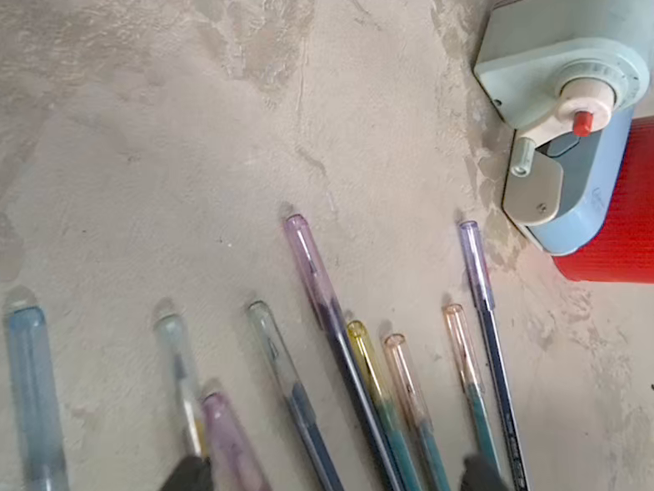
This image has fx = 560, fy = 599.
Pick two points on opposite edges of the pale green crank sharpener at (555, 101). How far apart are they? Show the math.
Real size ≈ 9.9 cm
Edges: (476, 77), (629, 125)
Size in the image = sqrt((629 - 476)^2 + (125 - 77)^2) = 160 px
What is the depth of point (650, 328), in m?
0.512
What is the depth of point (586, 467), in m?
0.381
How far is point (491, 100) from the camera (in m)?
0.341
